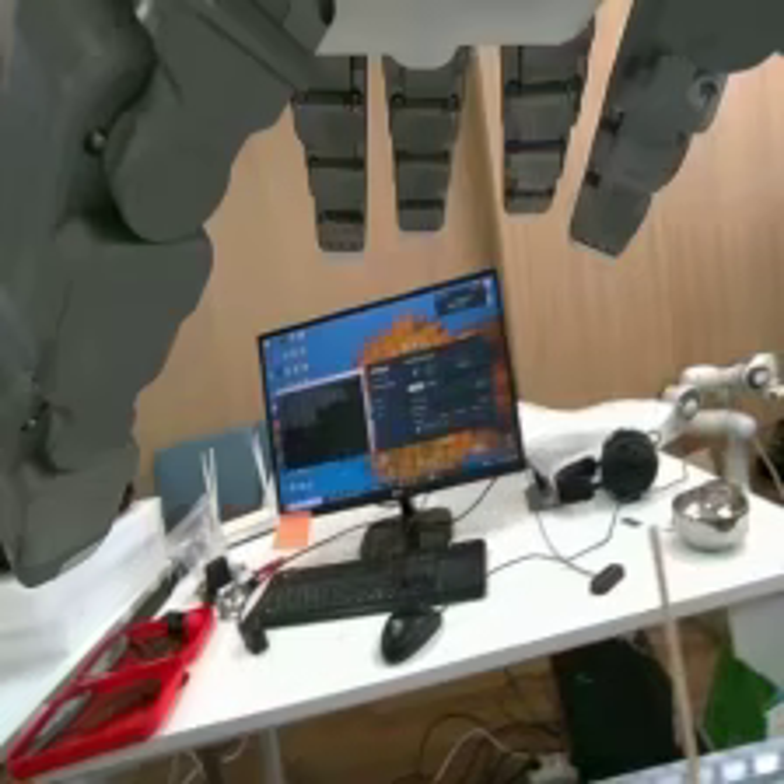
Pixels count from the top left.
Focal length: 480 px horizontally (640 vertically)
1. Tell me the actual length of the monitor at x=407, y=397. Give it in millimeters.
Somewhere around 538 millimeters.
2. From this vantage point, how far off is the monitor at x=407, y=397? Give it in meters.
The camera is 1.036 meters from the monitor at x=407, y=397.
